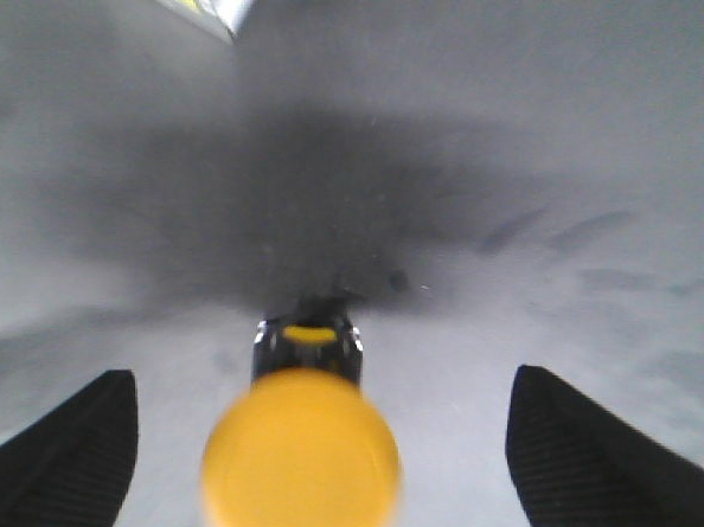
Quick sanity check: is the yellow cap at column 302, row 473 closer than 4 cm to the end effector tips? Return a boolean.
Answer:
True
